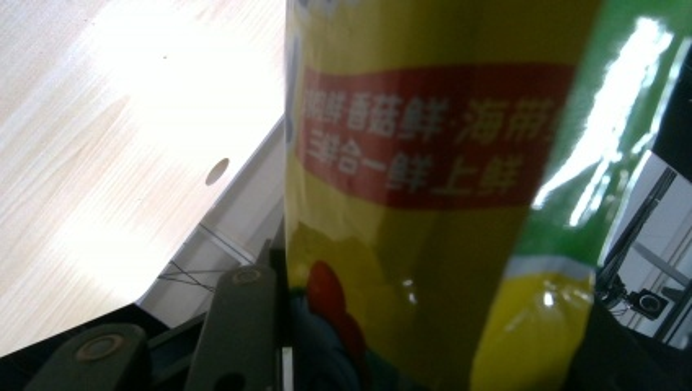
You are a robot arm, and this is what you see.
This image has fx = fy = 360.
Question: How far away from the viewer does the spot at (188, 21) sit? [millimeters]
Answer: about 266 mm

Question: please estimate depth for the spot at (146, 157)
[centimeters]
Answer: about 33.1 cm

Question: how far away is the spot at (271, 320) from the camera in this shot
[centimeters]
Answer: about 6.5 cm

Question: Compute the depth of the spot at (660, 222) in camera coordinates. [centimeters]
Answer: about 192.0 cm

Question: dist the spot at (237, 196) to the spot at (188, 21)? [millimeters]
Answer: about 911 mm

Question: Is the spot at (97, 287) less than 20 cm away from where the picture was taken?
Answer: nope

